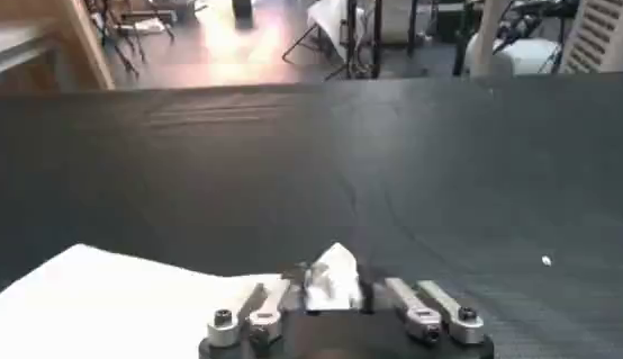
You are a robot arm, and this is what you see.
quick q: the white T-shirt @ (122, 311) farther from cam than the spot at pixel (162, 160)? no
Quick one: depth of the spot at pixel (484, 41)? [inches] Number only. 58.6
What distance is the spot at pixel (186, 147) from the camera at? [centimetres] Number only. 35.1
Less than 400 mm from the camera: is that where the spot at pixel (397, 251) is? yes
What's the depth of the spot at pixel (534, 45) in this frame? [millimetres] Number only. 2547
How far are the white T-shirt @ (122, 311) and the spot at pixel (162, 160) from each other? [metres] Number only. 0.165
